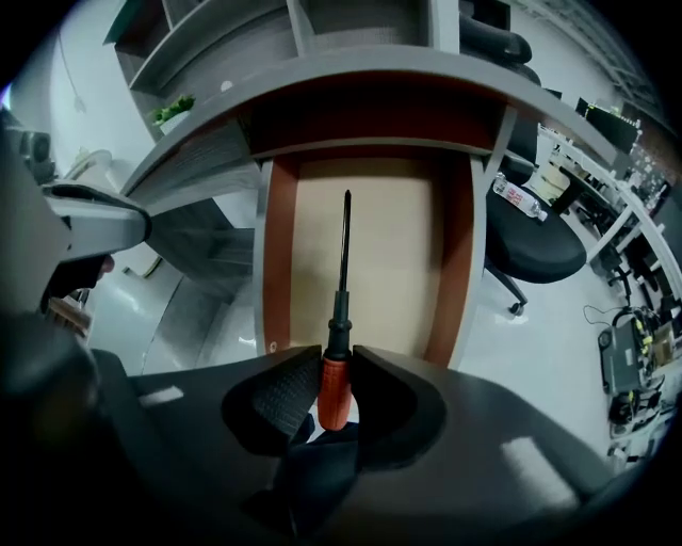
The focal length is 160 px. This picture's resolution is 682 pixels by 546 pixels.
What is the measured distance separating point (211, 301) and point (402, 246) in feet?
3.102

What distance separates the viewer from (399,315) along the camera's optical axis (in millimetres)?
173

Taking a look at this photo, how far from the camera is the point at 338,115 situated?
0.099 m

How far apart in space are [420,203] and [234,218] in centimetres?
82.1

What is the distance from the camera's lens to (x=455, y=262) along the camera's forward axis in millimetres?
128

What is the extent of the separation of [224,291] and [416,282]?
91.7 cm

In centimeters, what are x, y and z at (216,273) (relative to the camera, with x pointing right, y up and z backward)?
(-61.1, -3.4, -70.0)

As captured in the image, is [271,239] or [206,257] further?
[206,257]

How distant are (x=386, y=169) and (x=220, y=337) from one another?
104.6 centimetres

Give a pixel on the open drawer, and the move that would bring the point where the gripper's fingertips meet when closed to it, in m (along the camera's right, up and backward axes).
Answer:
[400, 256], offset (0.073, 0.064, -0.062)

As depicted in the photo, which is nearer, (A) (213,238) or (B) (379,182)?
(B) (379,182)

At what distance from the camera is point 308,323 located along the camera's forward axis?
19.5cm

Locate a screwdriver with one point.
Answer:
(339, 320)

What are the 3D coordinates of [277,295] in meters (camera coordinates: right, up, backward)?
(-0.068, -0.032, -0.172)

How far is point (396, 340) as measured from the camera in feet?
0.571

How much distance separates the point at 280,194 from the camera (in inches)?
6.15

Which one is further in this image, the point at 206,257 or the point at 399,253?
the point at 206,257

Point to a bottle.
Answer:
(519, 199)

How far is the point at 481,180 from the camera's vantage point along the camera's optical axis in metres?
0.095

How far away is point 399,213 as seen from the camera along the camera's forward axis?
165 millimetres

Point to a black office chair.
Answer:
(533, 251)
